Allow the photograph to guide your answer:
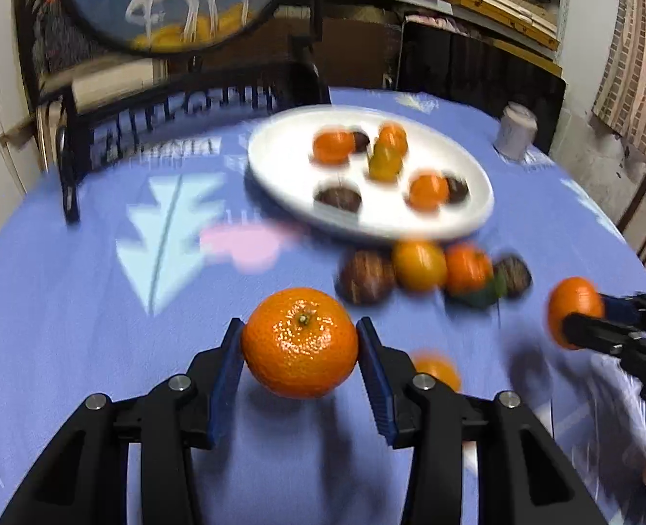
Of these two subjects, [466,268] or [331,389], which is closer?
[331,389]

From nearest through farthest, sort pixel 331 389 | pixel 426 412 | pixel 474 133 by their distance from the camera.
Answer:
pixel 426 412 → pixel 331 389 → pixel 474 133

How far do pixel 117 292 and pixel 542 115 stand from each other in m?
1.729

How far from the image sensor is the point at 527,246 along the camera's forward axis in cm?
26.6

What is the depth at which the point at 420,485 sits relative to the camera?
0.045 meters

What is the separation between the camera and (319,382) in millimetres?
98

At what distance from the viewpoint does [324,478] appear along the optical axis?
0.124 m

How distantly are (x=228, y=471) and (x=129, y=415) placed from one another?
8.6 centimetres

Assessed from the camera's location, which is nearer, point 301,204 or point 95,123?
point 301,204

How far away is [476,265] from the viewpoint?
0.195m

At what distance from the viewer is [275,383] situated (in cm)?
9.8

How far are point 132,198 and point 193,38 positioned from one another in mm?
204

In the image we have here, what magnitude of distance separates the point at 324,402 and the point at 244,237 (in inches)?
5.57

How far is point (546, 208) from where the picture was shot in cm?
32.5

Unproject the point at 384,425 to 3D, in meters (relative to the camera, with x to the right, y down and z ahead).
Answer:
(0.018, 0.046, 0.074)

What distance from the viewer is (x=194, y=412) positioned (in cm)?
6.6

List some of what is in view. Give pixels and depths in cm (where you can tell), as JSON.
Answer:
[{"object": "round orange mandarin", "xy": [300, 342], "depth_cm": 9.8}, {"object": "blue patterned tablecloth", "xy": [65, 322], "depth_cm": 15.5}, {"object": "white oval plate", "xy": [370, 220]}]

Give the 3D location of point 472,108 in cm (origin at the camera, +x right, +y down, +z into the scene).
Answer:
(37.3, -36.8, 59.1)
